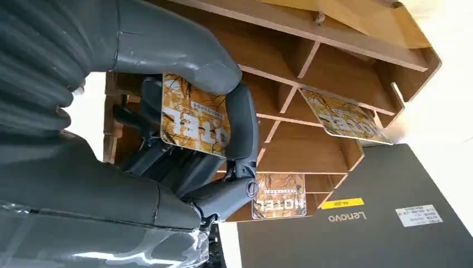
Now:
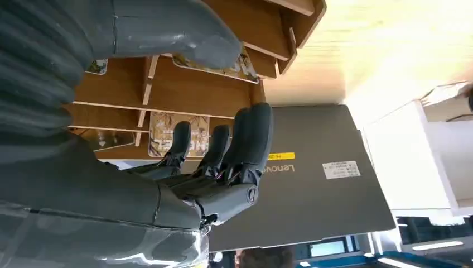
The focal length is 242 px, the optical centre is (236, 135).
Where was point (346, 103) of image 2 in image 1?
[405, 142]
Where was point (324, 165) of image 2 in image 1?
[398, 211]
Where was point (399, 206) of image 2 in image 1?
out of view
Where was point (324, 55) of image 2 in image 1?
hidden
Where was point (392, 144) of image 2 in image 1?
[462, 182]
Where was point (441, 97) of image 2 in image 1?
out of view
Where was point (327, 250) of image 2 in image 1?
out of view
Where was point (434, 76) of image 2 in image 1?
out of view
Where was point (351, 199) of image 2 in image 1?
[439, 250]
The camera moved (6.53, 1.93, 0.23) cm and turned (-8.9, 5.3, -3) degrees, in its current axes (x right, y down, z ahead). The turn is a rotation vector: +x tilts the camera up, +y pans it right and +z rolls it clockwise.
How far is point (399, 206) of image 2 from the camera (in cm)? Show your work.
In image 1: out of view, so can't triangulate
Depth by eye: about 58.7 cm
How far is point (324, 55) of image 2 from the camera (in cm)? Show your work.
In image 1: hidden, so can't triangulate
Depth by eye: about 33.2 cm
